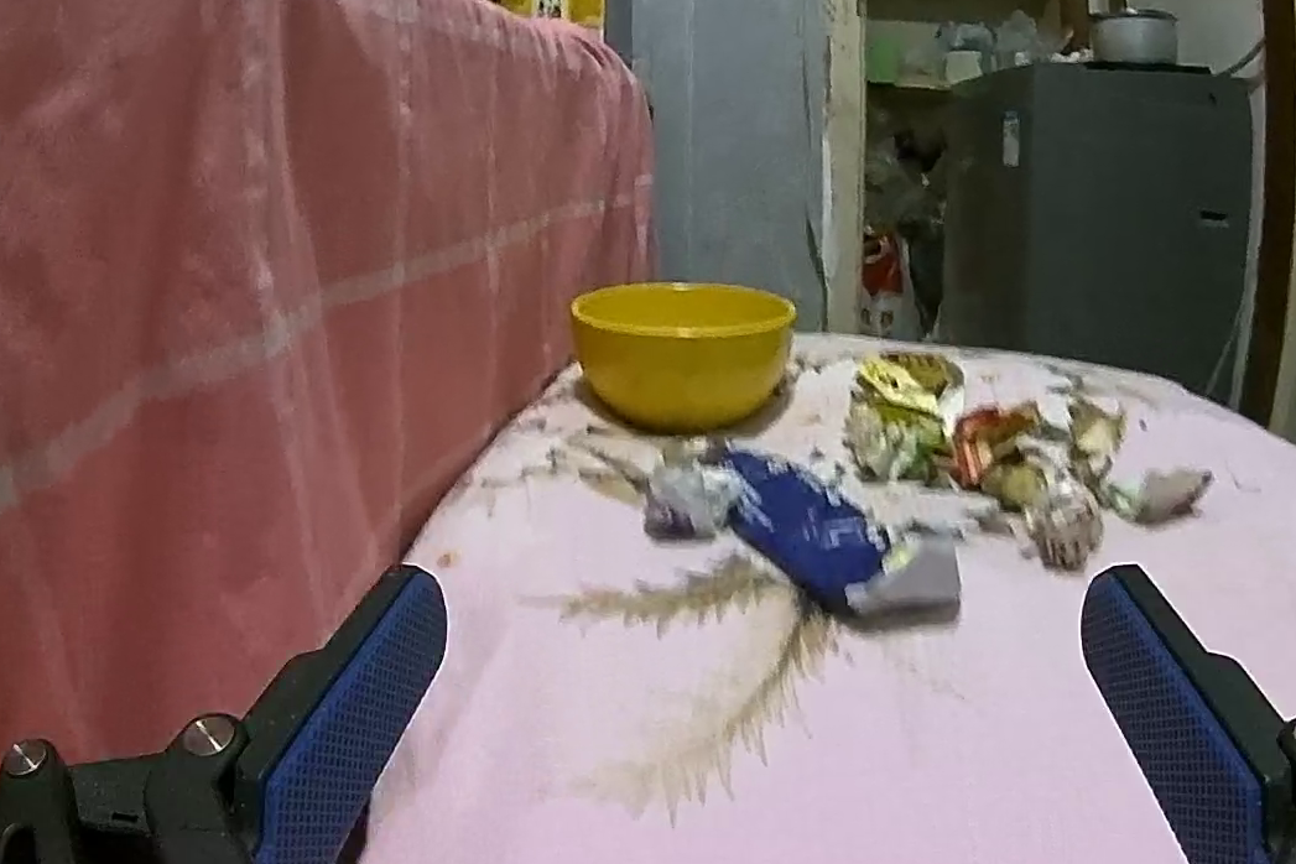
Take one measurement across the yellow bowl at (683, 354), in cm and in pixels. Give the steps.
Real size ≈ 12.2 cm
Edge pixels: (577, 358), (789, 358)
Apparent size = 789 − 577 = 212 px
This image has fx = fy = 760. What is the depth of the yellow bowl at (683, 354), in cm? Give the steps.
Distance from the camera = focal length × real size / apparent size = 760 × 12.2 / 212 = 43.7 cm
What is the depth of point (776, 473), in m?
0.329
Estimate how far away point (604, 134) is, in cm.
56.0
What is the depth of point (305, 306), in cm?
20.9
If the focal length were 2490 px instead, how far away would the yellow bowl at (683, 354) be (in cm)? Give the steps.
Distance from the camera = focal length × real size / apparent size = 2490 × 12.2 / 212 = 143.3 cm
